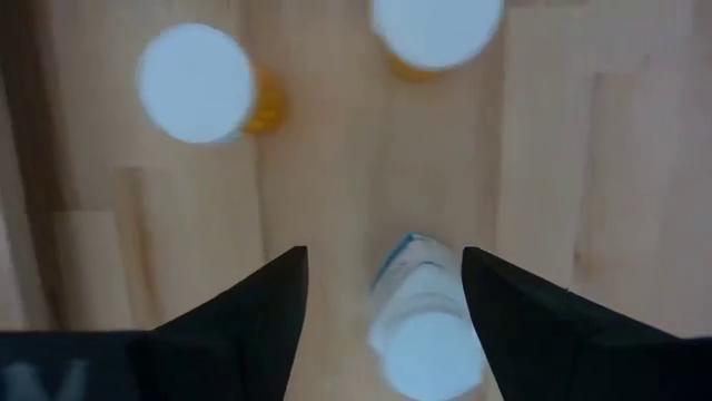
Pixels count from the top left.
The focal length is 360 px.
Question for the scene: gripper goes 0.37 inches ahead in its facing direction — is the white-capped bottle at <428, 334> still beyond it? Yes
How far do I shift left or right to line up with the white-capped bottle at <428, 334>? Right 0.018 meters
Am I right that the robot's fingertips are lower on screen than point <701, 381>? No
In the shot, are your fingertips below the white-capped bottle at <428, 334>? No
